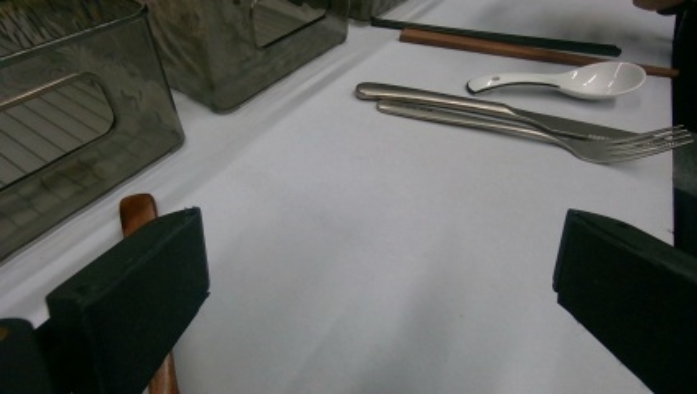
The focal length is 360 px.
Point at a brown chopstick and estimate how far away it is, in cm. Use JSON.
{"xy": [413, 36], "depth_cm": 32.5}
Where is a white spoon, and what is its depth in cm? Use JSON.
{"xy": [605, 79], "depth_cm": 27.7}
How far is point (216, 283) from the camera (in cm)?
15.8
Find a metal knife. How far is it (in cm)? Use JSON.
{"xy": [559, 127], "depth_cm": 24.8}
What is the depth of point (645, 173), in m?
0.229
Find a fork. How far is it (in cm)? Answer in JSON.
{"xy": [630, 148], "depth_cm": 23.4}
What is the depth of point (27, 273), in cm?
15.3
